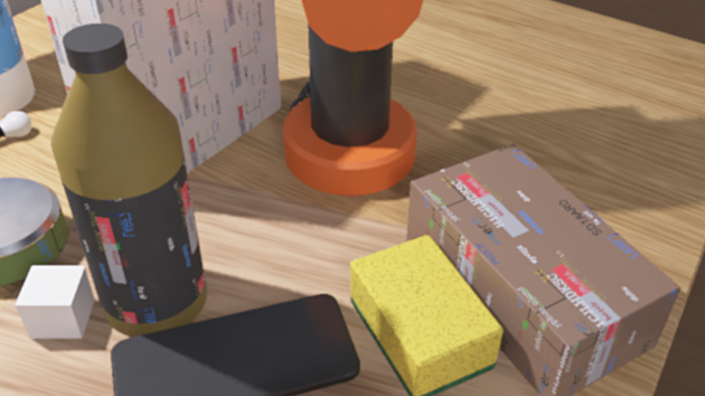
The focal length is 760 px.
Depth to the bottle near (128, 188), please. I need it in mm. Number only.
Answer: 428
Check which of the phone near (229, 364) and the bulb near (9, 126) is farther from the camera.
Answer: bulb
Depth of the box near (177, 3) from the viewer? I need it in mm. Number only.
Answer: 550
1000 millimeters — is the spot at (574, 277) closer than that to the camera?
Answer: Yes.
